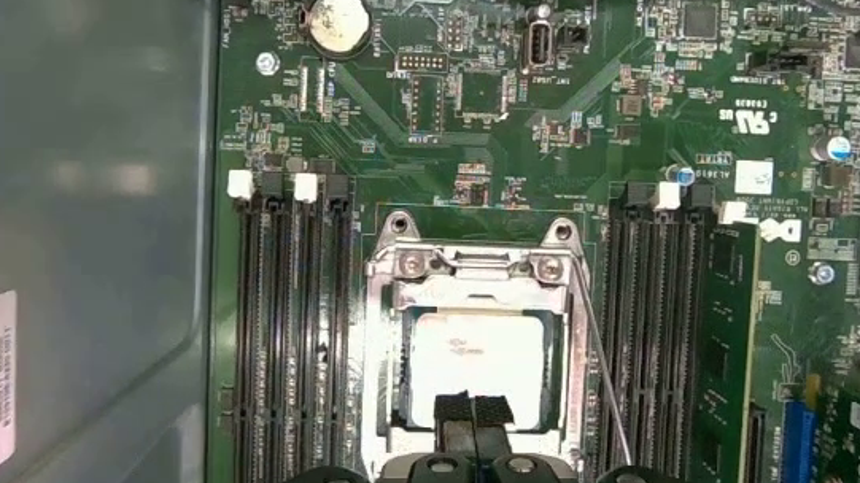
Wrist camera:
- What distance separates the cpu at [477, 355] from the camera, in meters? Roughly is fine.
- 0.21 m.
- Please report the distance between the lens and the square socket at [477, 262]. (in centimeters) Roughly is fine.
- 21 cm.
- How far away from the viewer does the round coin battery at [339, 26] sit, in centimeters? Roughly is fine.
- 21 cm.
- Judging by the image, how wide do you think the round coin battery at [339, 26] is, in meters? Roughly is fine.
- 0.02 m.
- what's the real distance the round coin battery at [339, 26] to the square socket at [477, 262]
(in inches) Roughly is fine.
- 4 in.
